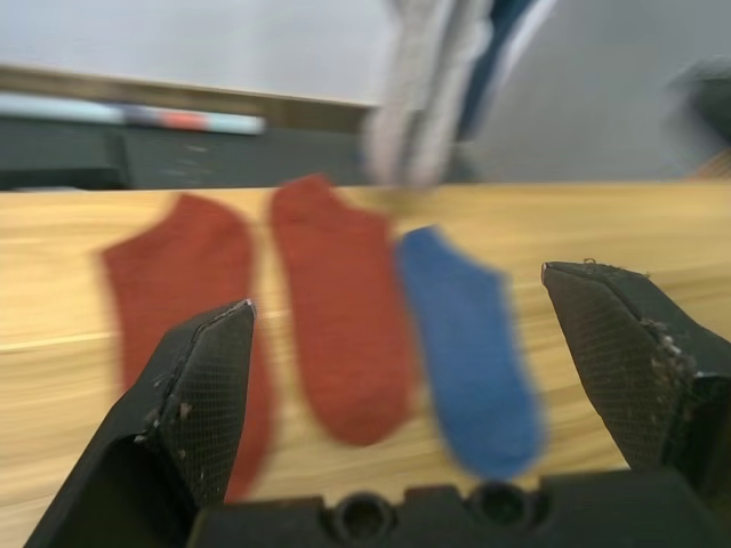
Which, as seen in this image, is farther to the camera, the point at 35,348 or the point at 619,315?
the point at 35,348

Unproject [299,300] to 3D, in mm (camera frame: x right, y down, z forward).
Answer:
(-44, 17, 293)

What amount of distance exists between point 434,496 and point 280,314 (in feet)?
0.768

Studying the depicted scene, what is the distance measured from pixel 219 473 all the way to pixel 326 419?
0.192 meters

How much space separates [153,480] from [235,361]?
31 millimetres

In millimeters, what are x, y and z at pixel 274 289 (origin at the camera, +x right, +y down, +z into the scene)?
(-60, 9, 291)

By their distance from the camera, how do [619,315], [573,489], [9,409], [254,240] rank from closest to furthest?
[573,489] → [619,315] → [9,409] → [254,240]

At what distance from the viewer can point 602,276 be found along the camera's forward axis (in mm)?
82

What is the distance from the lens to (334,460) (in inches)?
10.09

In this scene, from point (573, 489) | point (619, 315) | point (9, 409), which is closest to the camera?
point (573, 489)

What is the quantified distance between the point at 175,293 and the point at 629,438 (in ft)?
0.822

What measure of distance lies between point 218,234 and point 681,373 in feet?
0.915

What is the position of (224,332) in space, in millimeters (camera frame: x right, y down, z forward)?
(-27, 11, 86)

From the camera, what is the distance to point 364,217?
34.9 cm

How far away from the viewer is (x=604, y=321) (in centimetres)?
7.9

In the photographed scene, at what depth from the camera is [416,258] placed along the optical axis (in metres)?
0.345

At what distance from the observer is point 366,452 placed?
0.866ft

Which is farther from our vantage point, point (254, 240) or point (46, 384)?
point (254, 240)

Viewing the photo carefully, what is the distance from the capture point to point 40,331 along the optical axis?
0.761 ft

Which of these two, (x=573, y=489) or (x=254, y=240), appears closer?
(x=573, y=489)

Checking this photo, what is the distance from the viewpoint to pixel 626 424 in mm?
76

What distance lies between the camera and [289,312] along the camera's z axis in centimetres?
28.6

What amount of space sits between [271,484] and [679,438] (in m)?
0.220
